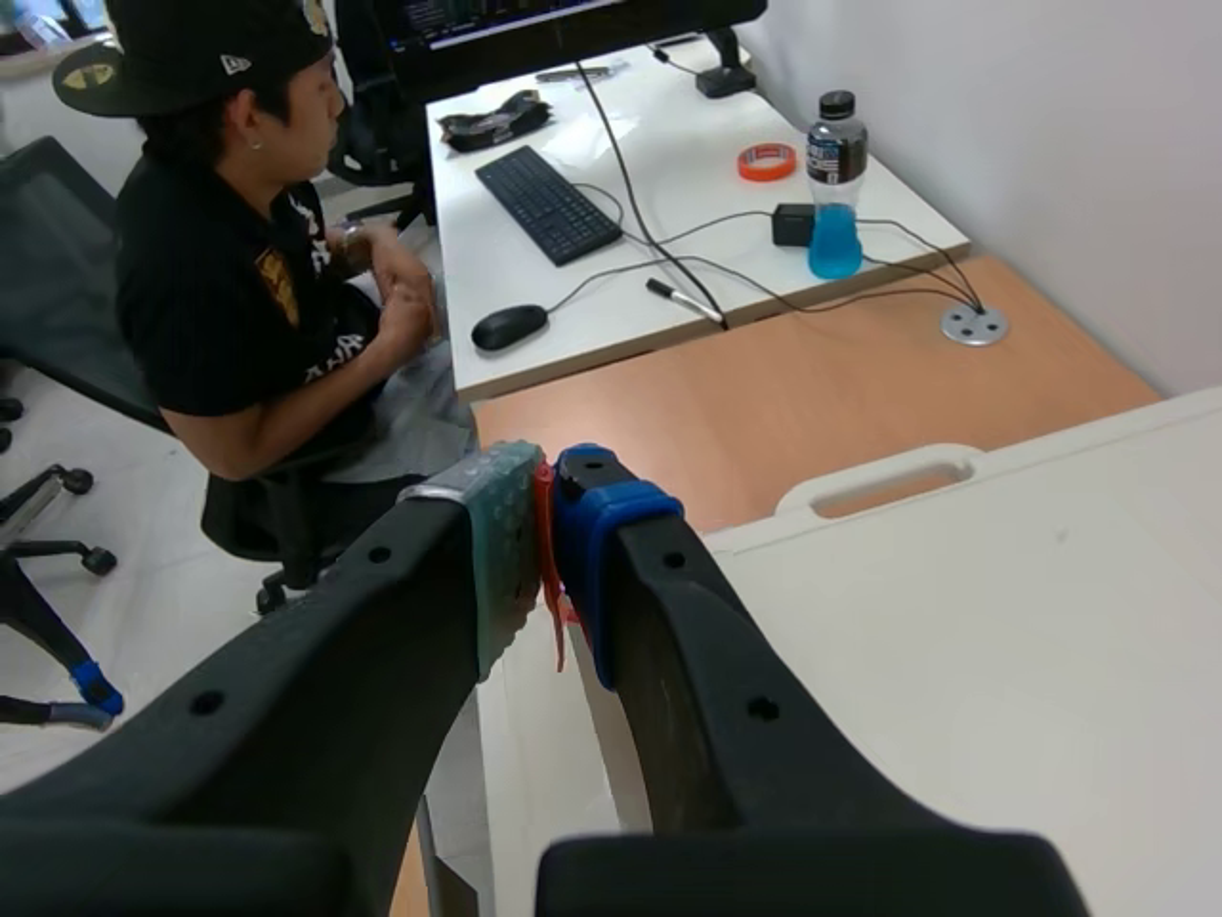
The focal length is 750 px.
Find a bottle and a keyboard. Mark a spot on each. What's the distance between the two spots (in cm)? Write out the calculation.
Bottle: at (837, 151), depth ≈ 84.0 cm
Keyboard: at (548, 209), depth ≈ 119.3 cm
Offset in the image plane ≈ 36.4 cm
Depth offset = 119.3 − 84.0 = 35.3 cm
Straight-line distance = √(offset in the image plane² + depth offset²) = √(36.4² + 35.3²) = 50.7 cm
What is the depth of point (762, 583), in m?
0.432
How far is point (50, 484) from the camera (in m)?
2.066
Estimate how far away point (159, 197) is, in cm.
86.3
